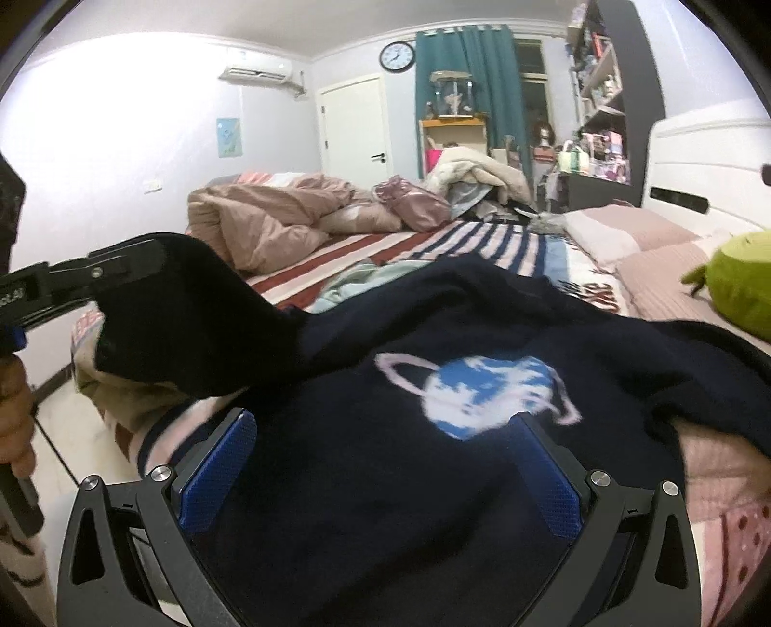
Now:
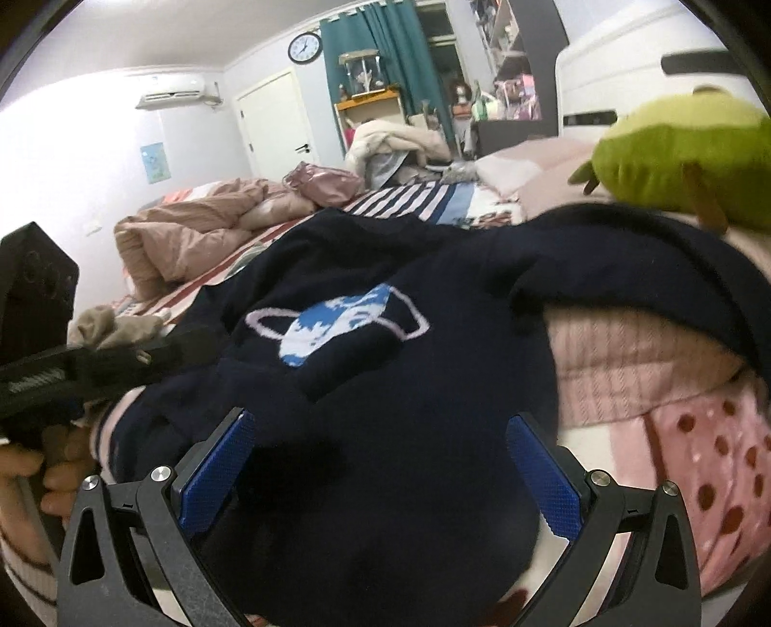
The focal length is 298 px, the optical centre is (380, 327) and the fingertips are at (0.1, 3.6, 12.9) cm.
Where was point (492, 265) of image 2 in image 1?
[634, 365]
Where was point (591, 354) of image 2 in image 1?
[707, 467]
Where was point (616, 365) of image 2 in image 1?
[716, 477]
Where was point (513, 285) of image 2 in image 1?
[656, 393]
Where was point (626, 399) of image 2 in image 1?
[717, 503]
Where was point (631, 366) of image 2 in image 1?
[725, 478]
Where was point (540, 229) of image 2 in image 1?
[675, 337]
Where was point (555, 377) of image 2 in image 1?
[683, 482]
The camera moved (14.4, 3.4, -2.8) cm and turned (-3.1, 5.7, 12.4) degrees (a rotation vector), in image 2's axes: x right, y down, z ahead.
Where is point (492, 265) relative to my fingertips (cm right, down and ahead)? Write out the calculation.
Same point in image 1: (634, 365)
Lens distortion: too large to triangulate
Estimated depth ≈ 29.2 cm
Right of the camera ≈ 11.8 cm
Down from the camera ≈ -6.5 cm
From the fingertips = (right, down, depth) − fingertips = (11.8, -6.5, 29.2) − (0.1, 3.6, 12.9) = (11.7, -10.1, 16.3) cm
Between the fingers? no
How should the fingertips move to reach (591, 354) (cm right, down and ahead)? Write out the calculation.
Same point in image 1: (707, 467)
Lens distortion: too large to triangulate
Estimated depth ≈ 17.0 cm
Right of the camera ≈ 14.9 cm
Down from the camera ≈ 1.9 cm
From the fingertips = (right, down, depth) − fingertips = (14.9, 1.9, 17.0) − (0.1, 3.6, 12.9) = (14.8, -1.7, 4.1) cm
Between the fingers? no
